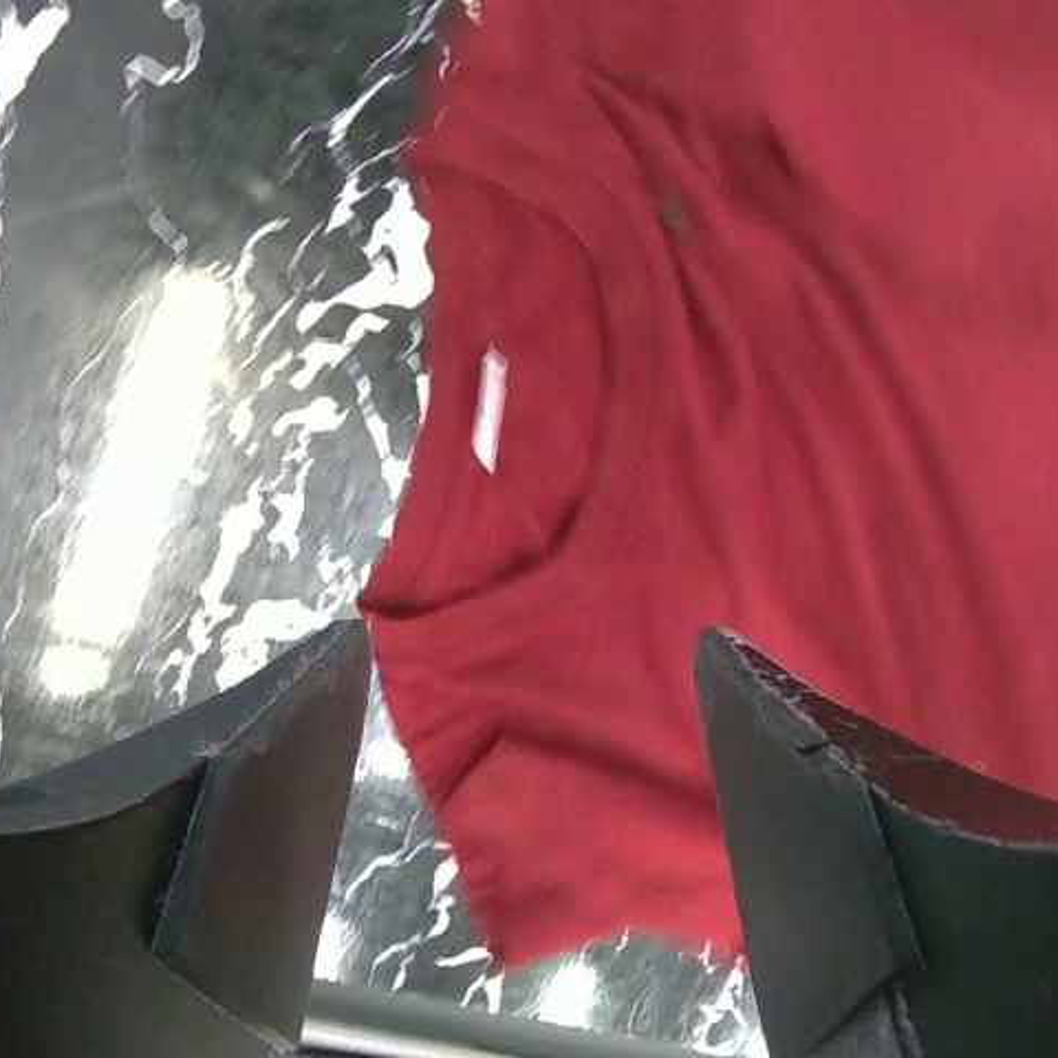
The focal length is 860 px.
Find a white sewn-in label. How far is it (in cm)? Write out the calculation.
Location: (492, 364)
Opposite edges: (483, 465), (497, 351)
Apparent span = sqrt((497 - 483)^2 + (465 - 351)^2) = 115 px
Physical span ≈ 4.0 cm
Distance = focal length * physical span / apparent span = 860 * 4.0 / 115 = 29.9 cm
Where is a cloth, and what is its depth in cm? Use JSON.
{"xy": [845, 298], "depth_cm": 28.6}
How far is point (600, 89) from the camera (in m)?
0.275
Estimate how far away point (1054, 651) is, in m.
0.338
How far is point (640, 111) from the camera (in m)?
0.274
